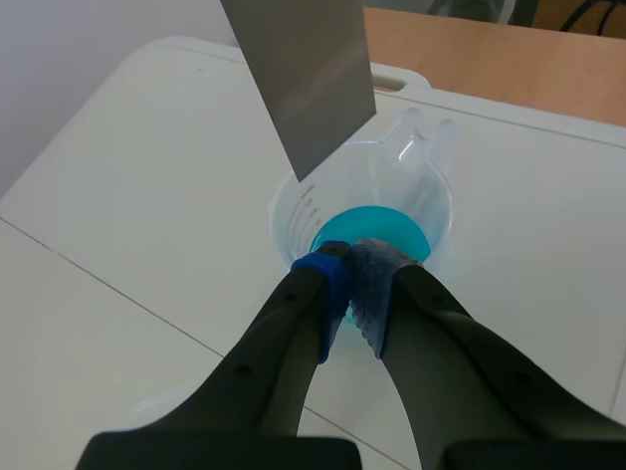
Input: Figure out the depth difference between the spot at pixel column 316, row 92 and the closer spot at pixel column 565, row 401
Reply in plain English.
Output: It's 7.8 cm farther away.
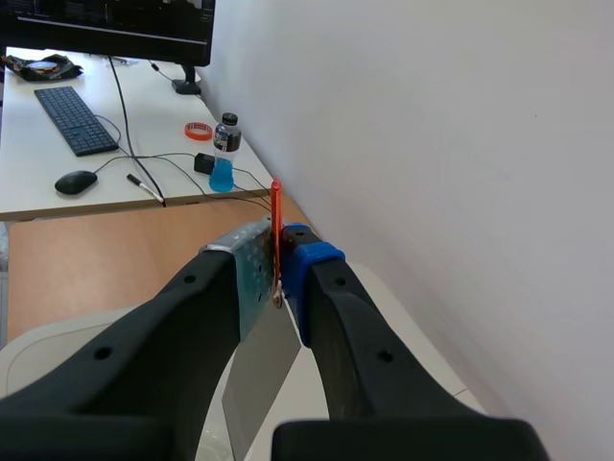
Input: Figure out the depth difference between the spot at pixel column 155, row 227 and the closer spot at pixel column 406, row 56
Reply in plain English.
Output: It's 19.5 cm farther away.
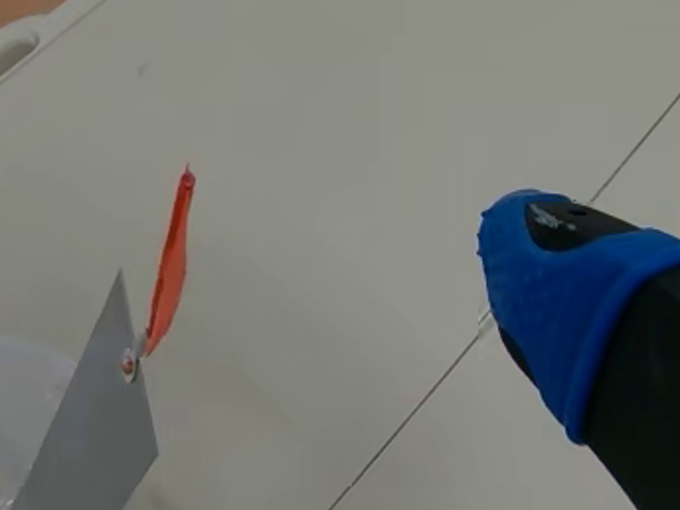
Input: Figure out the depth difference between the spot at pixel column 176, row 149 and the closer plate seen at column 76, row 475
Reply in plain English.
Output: It's 16.0 cm farther away.
